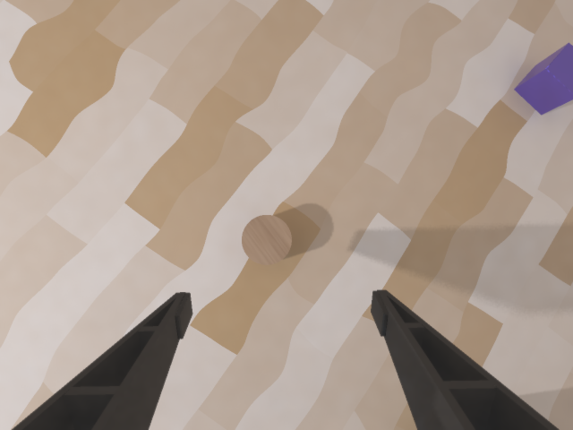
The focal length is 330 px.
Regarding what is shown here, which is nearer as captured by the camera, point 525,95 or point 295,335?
point 295,335

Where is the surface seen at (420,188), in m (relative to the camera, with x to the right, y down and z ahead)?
(0.087, -0.017, 0.214)

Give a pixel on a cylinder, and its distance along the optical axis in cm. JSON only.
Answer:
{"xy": [266, 239], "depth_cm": 17.8}

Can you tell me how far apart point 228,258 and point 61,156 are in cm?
11.7

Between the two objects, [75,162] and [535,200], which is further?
[535,200]

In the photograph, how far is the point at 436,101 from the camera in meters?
0.223

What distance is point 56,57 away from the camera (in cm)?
20.3

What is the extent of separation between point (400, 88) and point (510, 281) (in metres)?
0.146

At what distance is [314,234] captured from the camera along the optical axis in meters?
0.204

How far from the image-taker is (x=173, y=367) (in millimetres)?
187

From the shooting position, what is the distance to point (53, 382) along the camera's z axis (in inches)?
7.11

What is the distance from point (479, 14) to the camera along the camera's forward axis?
234mm

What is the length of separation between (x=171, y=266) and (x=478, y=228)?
196 mm

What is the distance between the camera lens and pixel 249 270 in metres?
0.198

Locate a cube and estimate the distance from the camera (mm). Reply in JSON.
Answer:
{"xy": [549, 81], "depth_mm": 207}

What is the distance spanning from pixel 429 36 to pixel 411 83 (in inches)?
1.52

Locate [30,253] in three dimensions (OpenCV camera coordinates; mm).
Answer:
(-147, 22, 188)

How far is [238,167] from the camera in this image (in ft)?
0.672
